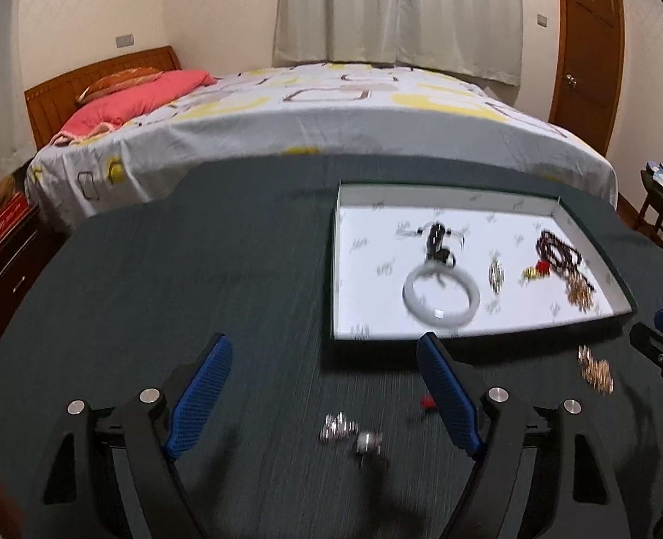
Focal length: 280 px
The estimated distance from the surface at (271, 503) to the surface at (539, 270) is thirty-two centimetres.
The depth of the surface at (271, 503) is thirteen centimetres.
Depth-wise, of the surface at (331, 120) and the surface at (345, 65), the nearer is the surface at (331, 120).
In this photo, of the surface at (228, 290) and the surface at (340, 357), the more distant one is the surface at (228, 290).
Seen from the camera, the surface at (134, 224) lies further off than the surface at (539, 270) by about nine centimetres.
